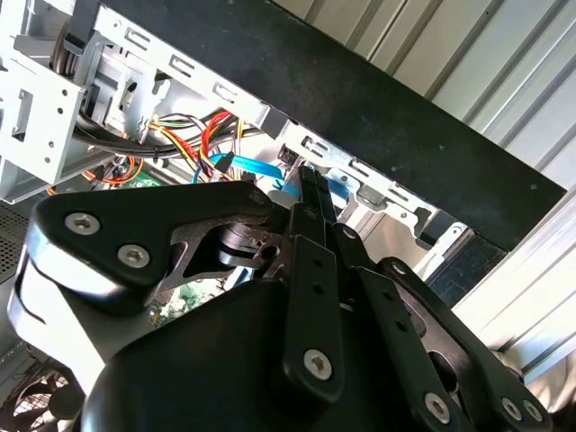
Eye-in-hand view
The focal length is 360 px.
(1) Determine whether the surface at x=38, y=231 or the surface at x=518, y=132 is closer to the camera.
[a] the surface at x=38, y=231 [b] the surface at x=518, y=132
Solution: [a] the surface at x=38, y=231
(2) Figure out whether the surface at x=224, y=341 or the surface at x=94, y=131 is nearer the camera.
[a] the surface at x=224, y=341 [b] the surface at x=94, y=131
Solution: [a] the surface at x=224, y=341
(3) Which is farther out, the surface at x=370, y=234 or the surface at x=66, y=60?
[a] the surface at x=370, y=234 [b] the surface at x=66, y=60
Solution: [a] the surface at x=370, y=234
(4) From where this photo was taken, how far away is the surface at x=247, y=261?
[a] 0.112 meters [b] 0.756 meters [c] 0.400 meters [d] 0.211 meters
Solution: [a] 0.112 meters
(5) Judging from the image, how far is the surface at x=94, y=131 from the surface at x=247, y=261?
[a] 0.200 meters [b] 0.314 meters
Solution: [a] 0.200 meters
